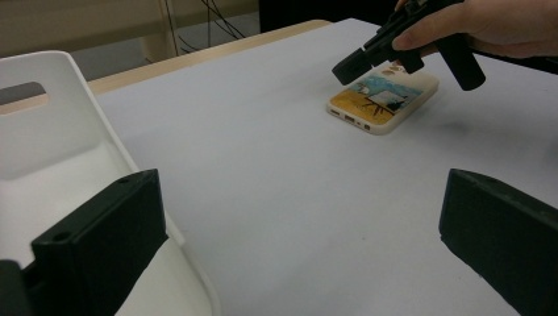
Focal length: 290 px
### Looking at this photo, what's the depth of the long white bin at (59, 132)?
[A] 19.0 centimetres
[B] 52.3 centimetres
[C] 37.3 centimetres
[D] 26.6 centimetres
D

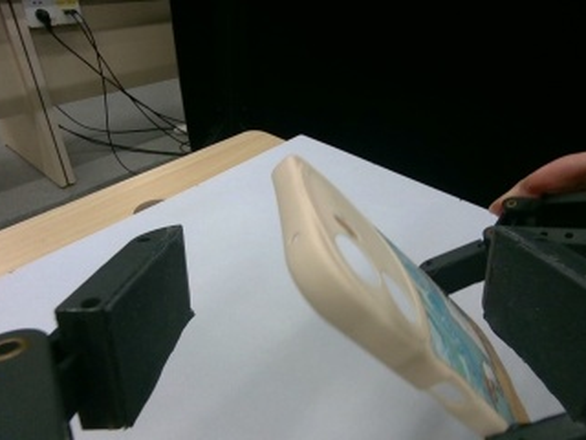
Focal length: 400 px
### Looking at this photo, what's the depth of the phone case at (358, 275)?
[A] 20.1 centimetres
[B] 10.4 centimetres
B

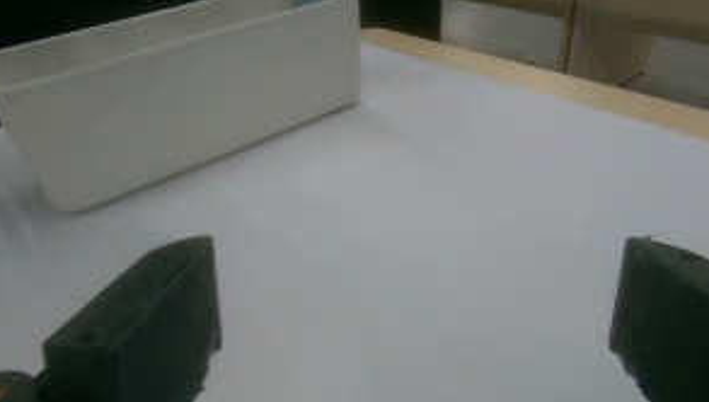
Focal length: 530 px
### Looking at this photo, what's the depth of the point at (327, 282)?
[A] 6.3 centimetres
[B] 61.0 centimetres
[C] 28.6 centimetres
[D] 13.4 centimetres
C

